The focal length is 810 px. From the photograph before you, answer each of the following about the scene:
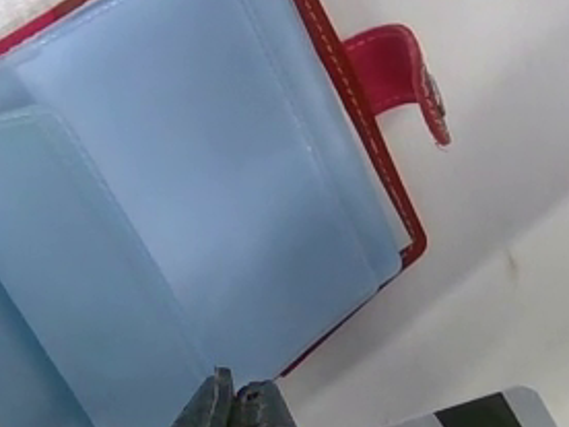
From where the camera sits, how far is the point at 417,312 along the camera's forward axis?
233 mm

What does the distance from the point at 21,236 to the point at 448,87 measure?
12.3cm

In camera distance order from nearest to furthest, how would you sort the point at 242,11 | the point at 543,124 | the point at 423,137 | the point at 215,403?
the point at 215,403, the point at 242,11, the point at 423,137, the point at 543,124

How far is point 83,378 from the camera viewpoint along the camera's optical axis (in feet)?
0.584

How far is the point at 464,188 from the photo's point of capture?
236 mm

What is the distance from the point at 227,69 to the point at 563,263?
0.136 m

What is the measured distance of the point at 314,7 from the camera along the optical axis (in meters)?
0.201

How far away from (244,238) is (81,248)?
40 mm

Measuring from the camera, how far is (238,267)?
193 millimetres

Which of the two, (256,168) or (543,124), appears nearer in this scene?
(256,168)

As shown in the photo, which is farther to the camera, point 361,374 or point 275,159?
point 361,374

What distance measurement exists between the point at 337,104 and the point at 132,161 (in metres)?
0.055

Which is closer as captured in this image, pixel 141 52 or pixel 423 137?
pixel 141 52

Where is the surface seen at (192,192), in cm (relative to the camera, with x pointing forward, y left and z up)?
(18.5, 2.1, 0.4)

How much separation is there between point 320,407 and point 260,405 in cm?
10.2

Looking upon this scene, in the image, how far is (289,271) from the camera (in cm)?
20.1

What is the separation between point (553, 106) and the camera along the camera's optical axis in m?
0.248

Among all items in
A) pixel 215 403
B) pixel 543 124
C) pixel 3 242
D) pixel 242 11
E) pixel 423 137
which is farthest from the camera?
pixel 543 124

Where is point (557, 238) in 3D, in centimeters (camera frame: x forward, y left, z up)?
(25.7, -8.7, -0.8)

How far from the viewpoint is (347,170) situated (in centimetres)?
20.6

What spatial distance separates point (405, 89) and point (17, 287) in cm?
10.7

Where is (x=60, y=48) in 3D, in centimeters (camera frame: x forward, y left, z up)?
(17.0, 4.6, 3.4)

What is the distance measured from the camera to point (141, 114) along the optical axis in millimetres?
178
